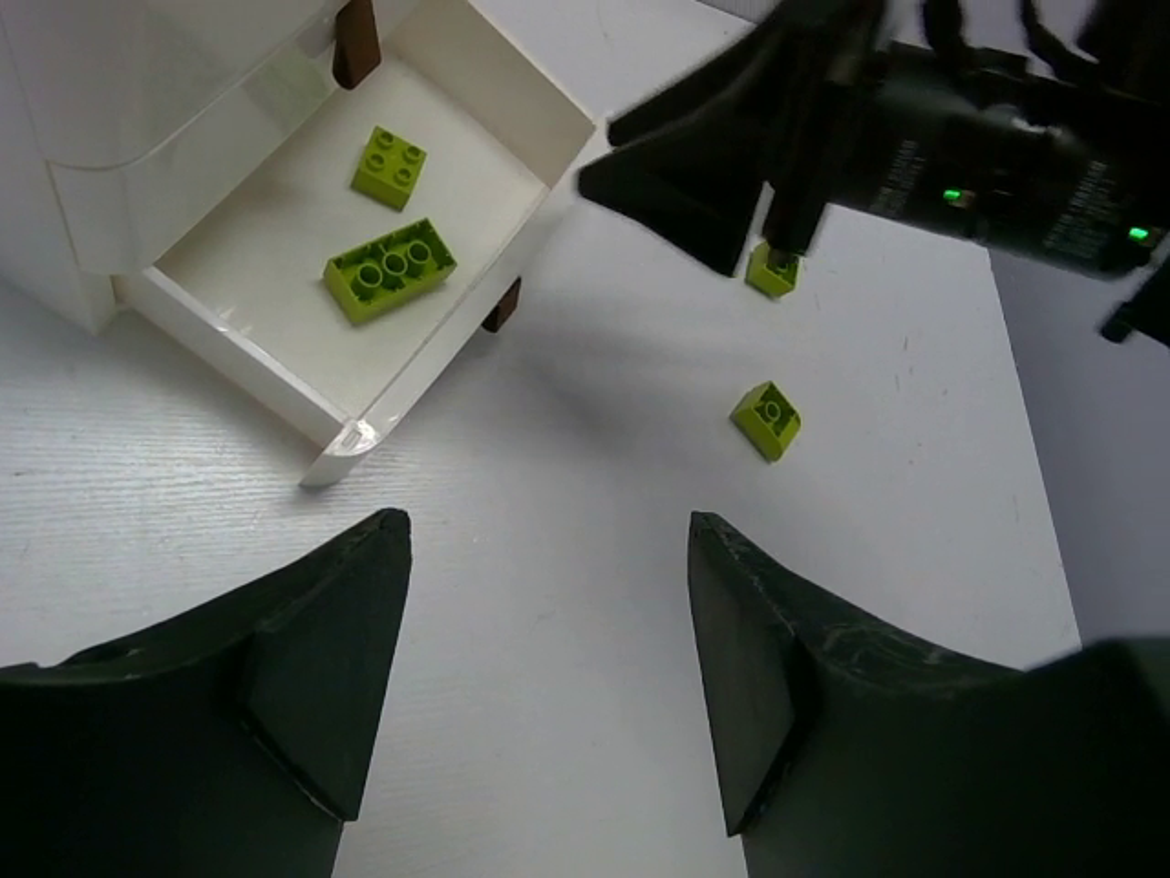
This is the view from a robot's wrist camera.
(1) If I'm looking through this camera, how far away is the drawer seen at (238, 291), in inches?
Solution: Roughly 14.7in from the viewpoint.
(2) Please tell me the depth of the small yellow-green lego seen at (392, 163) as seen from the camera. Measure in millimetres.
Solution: Roughly 406mm.
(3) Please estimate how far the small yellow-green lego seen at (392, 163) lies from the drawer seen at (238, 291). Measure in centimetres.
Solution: They're about 11.3cm apart.
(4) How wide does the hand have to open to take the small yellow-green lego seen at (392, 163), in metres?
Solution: Around 0.031m across.
